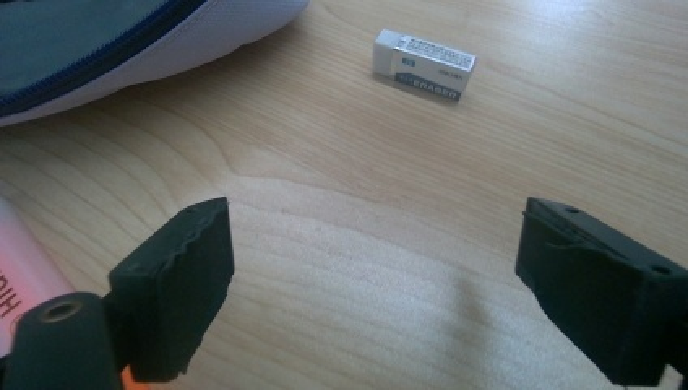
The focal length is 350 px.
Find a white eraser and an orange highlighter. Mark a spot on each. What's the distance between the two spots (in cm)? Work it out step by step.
White eraser: pixel (424, 65), depth ≈ 15.1 cm
Orange highlighter: pixel (28, 260), depth ≈ 11.4 cm
Offset across the image ≈ 15.7 cm
Depth offset = 15.1 - 11.4 = 3.7 cm
Total distance = √(offset across the image² + depth offset²) = √(15.7² + 3.7²) = 16.1 cm
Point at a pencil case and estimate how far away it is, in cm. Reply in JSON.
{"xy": [146, 49], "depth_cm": 12.1}
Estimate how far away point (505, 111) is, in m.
0.15
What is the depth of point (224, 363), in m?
0.11
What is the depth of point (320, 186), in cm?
13.9
